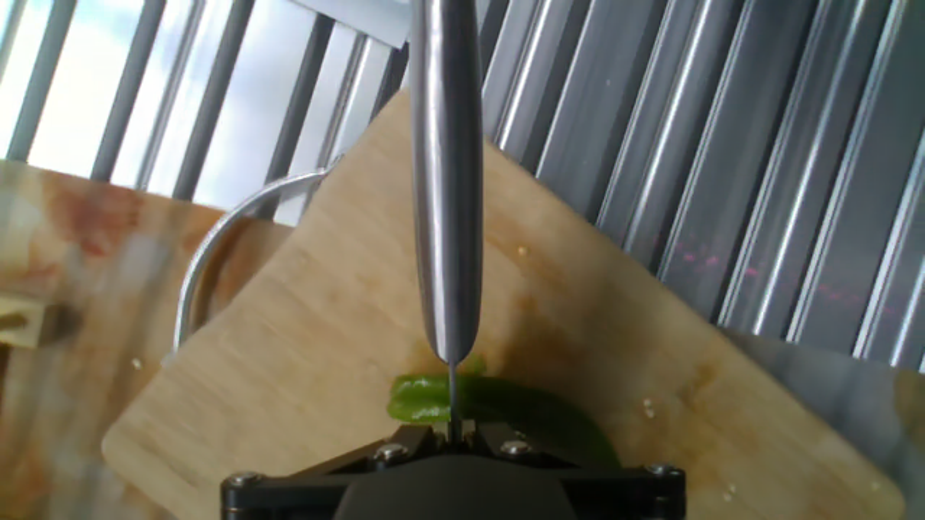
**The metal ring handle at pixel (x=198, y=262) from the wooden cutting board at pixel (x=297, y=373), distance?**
72 mm.

